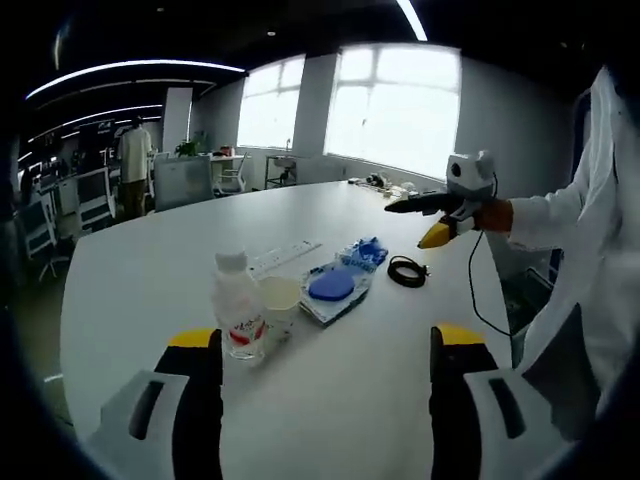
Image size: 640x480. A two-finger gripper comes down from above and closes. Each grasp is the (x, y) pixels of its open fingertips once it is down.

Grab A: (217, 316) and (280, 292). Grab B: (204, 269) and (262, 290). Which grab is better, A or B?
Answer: B

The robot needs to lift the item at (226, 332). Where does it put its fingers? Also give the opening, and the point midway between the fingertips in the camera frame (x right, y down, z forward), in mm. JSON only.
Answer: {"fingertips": [[204, 288], [261, 271]], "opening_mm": 63, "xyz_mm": [-91, 41, 190]}

